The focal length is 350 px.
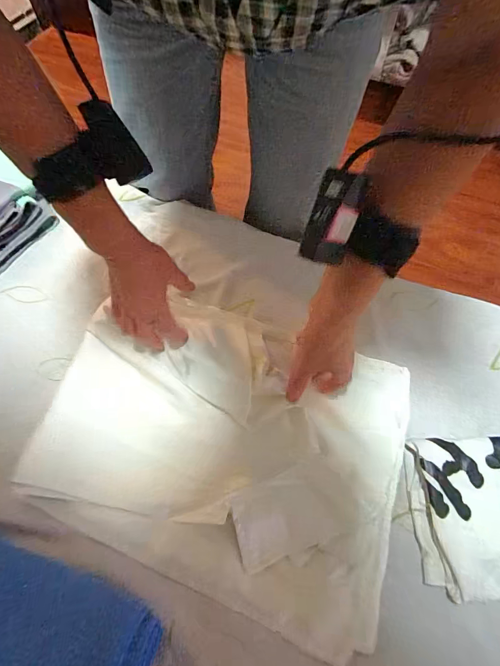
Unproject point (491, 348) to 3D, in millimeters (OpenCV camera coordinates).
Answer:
(294, 18, 439)

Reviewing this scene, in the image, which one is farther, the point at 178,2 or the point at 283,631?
the point at 283,631

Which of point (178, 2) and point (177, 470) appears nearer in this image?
point (178, 2)

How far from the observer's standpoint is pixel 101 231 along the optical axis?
33.4cm

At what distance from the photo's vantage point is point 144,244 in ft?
1.151

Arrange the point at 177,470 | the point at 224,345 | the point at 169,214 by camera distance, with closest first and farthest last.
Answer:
the point at 177,470 → the point at 224,345 → the point at 169,214

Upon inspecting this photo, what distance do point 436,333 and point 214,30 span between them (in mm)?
409

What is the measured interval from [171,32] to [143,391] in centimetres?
39.1

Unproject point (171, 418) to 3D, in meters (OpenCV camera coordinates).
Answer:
(-0.092, 0.099, 0.412)

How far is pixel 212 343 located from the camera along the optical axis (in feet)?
1.395

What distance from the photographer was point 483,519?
34.0 cm

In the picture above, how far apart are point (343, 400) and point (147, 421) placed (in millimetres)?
227

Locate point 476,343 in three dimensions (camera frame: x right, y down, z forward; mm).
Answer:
(281, 13, 445)

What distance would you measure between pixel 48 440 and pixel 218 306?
0.823 ft

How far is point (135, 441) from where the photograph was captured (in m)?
0.406

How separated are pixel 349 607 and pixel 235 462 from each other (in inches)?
6.25

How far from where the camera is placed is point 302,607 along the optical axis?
1.056ft

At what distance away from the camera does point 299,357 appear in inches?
13.99

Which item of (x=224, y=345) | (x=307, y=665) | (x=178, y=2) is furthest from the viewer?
(x=224, y=345)

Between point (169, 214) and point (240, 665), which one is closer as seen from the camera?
point (240, 665)

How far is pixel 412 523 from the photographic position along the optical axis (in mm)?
355

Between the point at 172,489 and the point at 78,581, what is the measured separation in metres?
0.116

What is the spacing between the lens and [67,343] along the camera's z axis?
1.474ft
